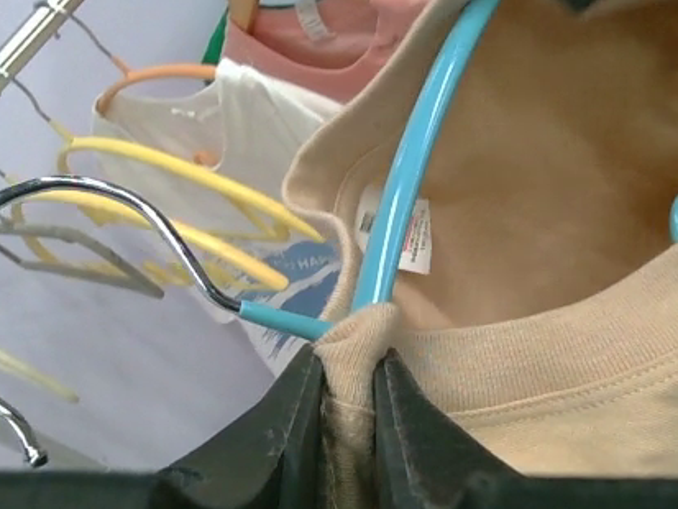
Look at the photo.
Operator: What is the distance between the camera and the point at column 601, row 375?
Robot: Around 14.7 cm.
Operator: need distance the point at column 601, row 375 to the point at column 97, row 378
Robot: Around 75.4 cm.
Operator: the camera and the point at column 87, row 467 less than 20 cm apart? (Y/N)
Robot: N.
